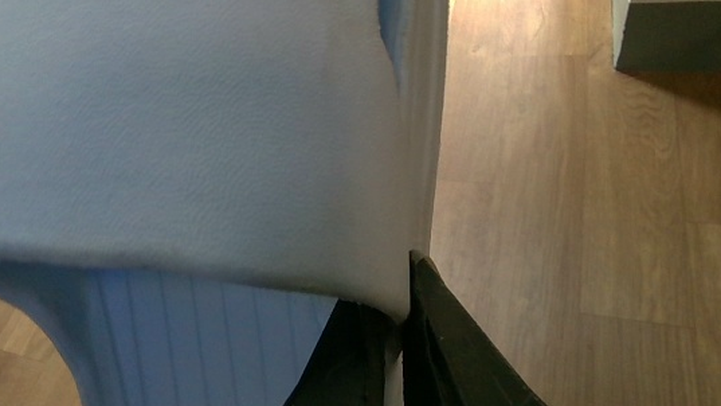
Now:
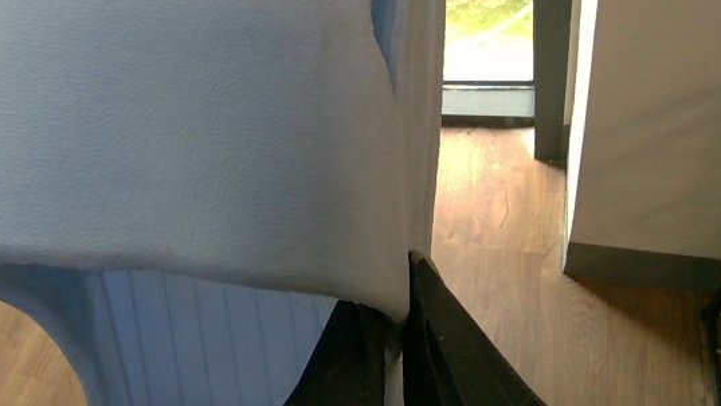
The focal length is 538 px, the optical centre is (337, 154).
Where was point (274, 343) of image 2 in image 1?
[271, 341]
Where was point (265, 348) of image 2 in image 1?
[262, 346]
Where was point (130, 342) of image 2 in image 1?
[126, 338]
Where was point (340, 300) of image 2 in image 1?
on the gripper
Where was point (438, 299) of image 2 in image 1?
on the gripper
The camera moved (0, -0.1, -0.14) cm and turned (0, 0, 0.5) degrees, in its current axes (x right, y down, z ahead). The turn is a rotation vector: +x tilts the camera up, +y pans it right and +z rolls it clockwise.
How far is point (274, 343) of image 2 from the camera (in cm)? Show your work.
In image 1: (271, 341)
Lens distortion: small
With the camera's turn undone = (271, 341) rotated by (0, 0, -0.5) degrees = (273, 342)
Parallax in x = 273 − 274 = -1 px, too small to triangulate
Depth ≈ 12.8 cm
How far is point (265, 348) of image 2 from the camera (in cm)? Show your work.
In image 1: (262, 346)
Lens distortion: small
With the camera's turn undone = (262, 346) rotated by (0, 0, -0.5) degrees = (264, 347)
Parallax in x = 264 − 265 = -1 px, too small to triangulate
Depth ≈ 12.8 cm
